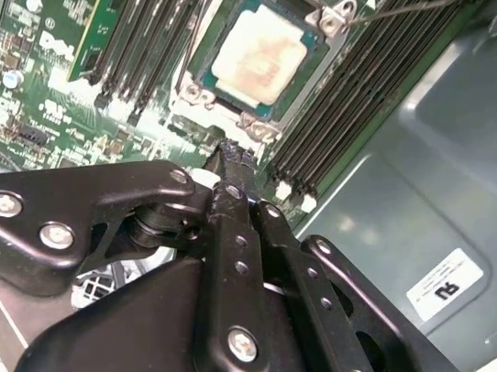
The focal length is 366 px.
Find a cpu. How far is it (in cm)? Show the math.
Position in the image: (262, 55)
Endpoints: (234, 96), (284, 18)
Span in the image = √((284 − 234)² + (96 − 18)²) = 93 px
Real span ≈ 4.9 cm
Distance from the camera = focal length × real span ÷ span in the image = 366 × 4.9 ÷ 93 = 19.3 cm
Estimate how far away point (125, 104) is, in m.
0.209
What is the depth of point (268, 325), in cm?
6.9
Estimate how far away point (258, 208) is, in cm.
12.7
